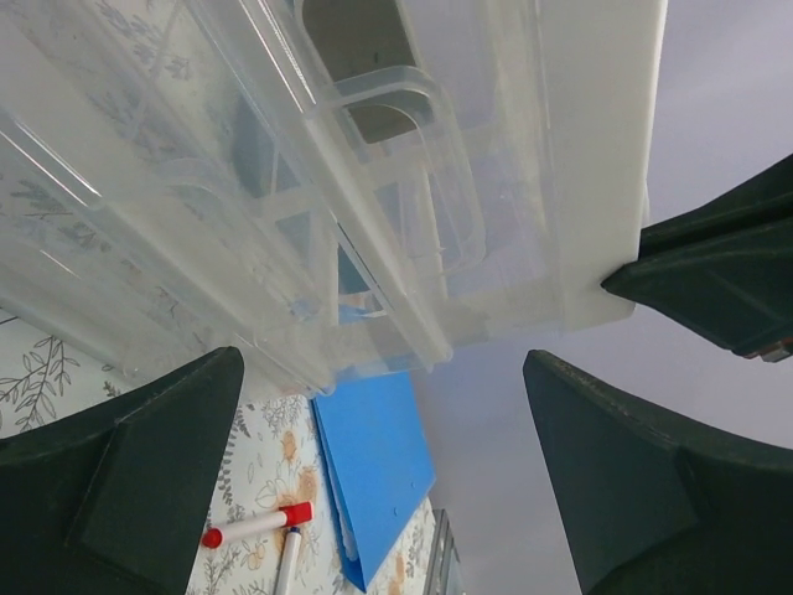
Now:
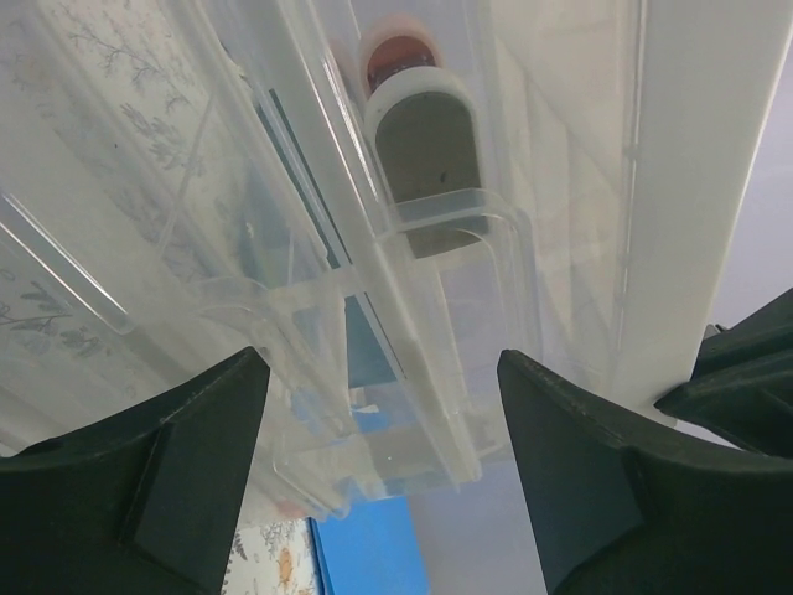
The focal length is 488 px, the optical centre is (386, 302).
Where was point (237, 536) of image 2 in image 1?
[239, 417]
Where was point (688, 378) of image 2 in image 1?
[634, 259]
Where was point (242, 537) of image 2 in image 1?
[244, 418]
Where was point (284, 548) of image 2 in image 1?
[287, 431]
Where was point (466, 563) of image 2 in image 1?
[471, 456]
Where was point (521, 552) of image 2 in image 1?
[522, 447]
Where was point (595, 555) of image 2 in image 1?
on the gripper
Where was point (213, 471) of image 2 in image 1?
on the gripper
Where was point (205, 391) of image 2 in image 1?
on the gripper
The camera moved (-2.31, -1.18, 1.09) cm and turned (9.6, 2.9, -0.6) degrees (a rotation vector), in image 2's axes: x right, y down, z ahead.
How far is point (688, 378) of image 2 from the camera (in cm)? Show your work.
In image 1: (634, 259)
Lens distortion: small
With the camera's turn undone = (634, 259) rotated by (-9.6, -2.9, 0.6) degrees = (604, 343)
Shift in x = 604 − 688 = -84 px
Pixels from centre = 604 − 386 = 218 px
Depth = (focal length × move right − pixels from centre × move ahead) / shift = (488 × (-2.31) − 218 × 1.09) / (-84) = (-1127.28 − 237.62) / (-84) = -1364.9 / (-84) = 16.2 cm
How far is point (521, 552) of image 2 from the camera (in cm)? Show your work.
In image 1: (522, 447)
Lens distortion: small
With the camera's turn undone = (522, 447) rotated by (-9.6, -2.9, 0.6) degrees = (502, 540)
Shift in x = 502 − 521 = -19 px
Pixels from centre = 502 − 386 = 116 px
Depth = (focal length × move right − pixels from centre × move ahead) / shift = (488 × (-2.31) − 116 × 1.09) / (-19) = (-1127.28 − 126.44) / (-19) = -1253.72 / (-19) = 66.0 cm
